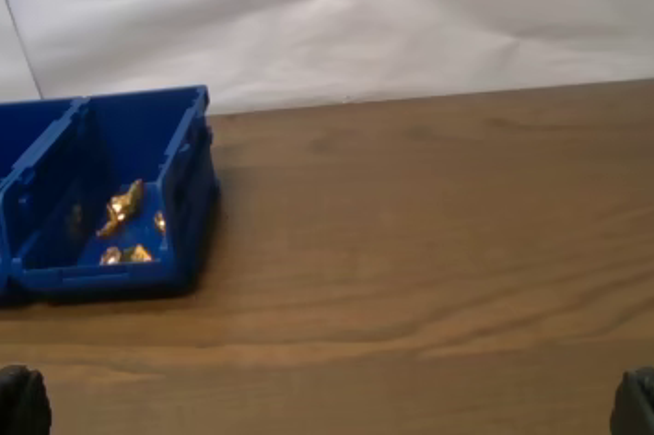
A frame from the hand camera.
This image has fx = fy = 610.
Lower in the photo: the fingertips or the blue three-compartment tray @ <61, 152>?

The fingertips are lower in the photo.

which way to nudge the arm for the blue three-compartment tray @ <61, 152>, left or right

The answer is left.

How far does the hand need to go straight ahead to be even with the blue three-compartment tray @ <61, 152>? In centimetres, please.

Approx. 29.9 centimetres.

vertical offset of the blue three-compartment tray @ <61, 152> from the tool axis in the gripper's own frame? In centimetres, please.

Go 10.5 centimetres down.

